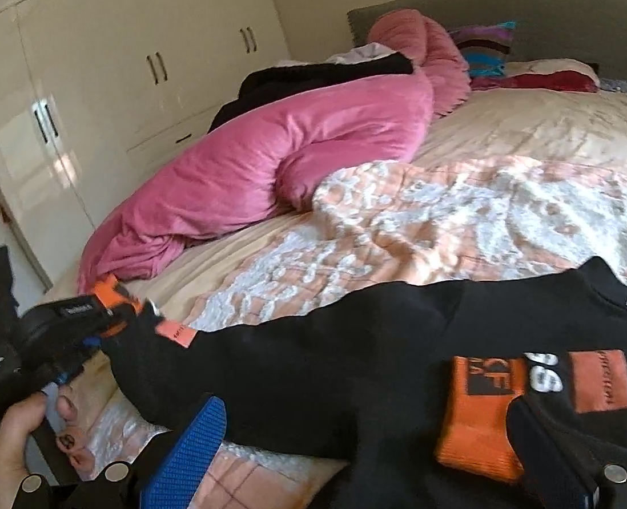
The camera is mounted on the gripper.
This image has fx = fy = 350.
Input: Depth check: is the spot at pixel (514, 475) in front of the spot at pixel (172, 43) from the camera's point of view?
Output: yes
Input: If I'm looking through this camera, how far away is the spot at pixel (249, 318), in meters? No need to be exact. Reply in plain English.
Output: Around 0.36 meters.
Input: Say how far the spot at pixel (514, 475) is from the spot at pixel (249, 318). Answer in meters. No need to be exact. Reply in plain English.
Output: Close to 0.29 meters.
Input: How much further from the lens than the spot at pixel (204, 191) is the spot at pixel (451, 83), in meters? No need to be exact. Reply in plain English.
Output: About 0.53 meters further away.
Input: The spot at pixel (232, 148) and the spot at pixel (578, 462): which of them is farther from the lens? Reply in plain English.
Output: That would be the spot at pixel (232, 148).
